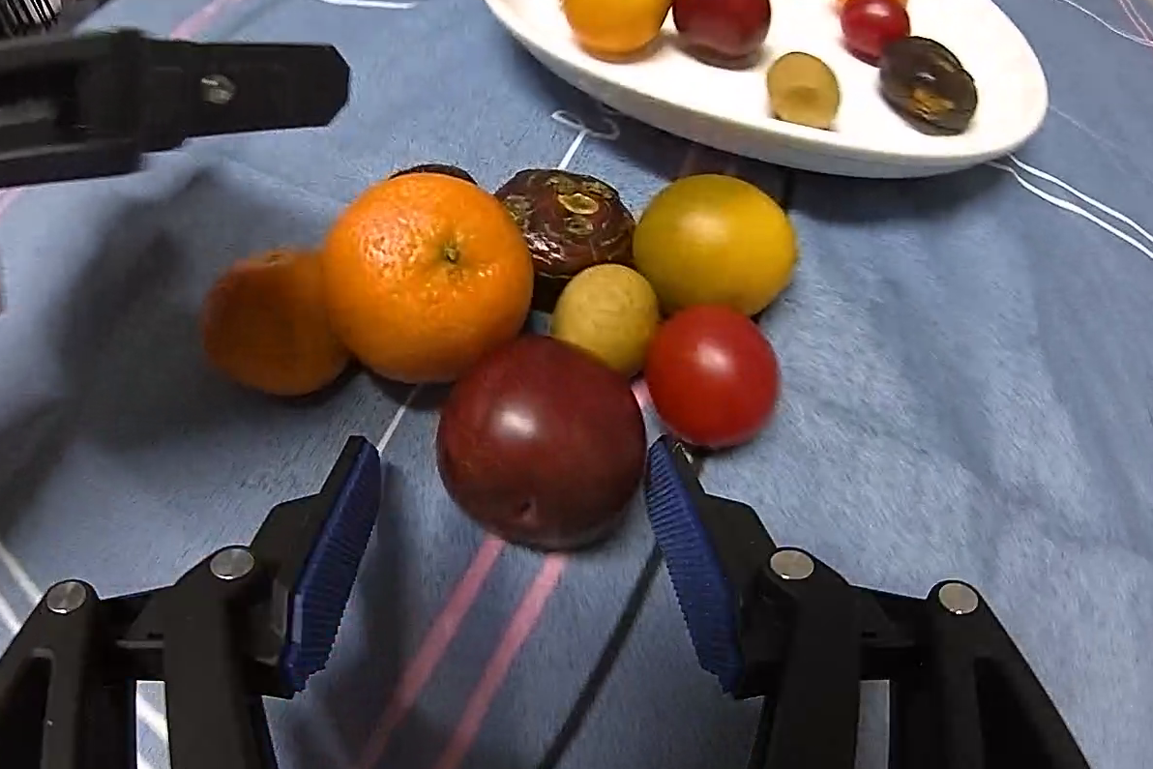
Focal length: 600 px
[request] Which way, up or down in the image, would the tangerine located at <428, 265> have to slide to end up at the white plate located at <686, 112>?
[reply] up
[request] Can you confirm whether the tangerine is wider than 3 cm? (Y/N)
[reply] Y
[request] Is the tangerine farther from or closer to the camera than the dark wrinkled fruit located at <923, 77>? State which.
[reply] closer
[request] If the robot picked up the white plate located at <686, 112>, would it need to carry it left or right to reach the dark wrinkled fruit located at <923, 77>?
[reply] right
